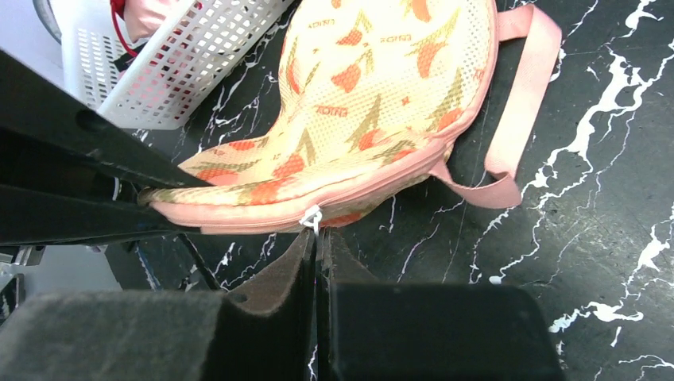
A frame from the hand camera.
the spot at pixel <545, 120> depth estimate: 21.8 centimeters.
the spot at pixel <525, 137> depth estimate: 22.2 centimeters.
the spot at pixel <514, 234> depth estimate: 21.6 centimeters.
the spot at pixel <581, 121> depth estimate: 20.8 centimeters.
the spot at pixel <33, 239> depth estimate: 11.3 centimeters.
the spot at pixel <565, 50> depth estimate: 21.9 centimeters.
